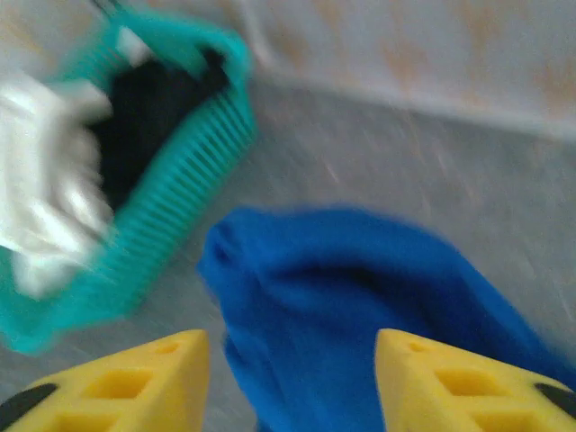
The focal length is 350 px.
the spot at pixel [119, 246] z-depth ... 319 mm
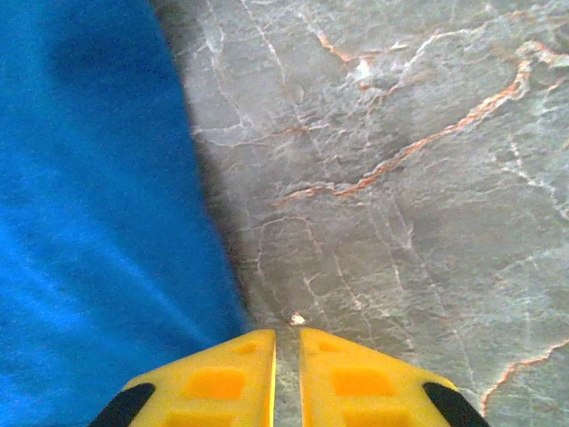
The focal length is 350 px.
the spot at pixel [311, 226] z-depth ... 89 mm
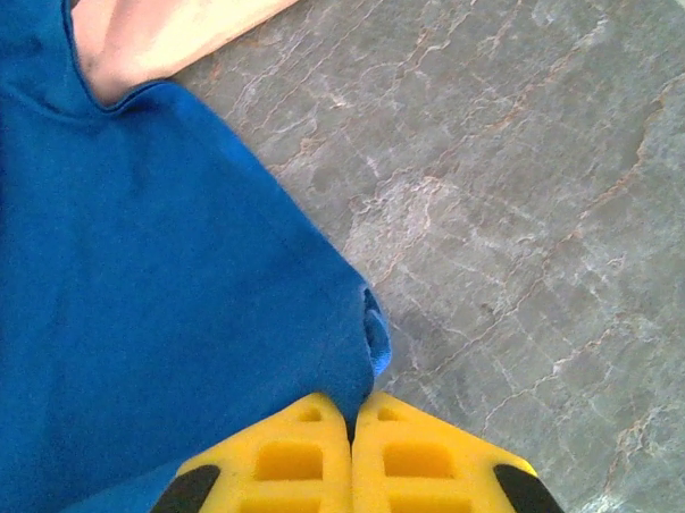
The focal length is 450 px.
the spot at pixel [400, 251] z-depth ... 218 mm
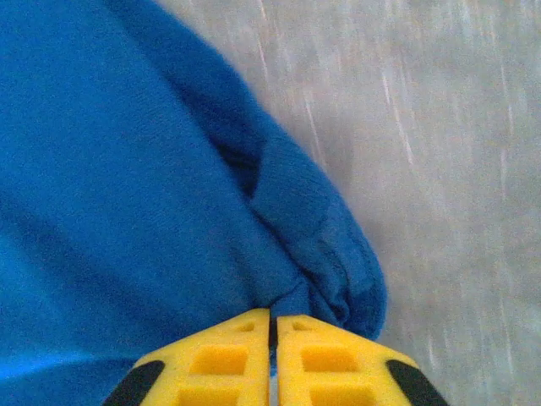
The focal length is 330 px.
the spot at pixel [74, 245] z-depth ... 100 mm
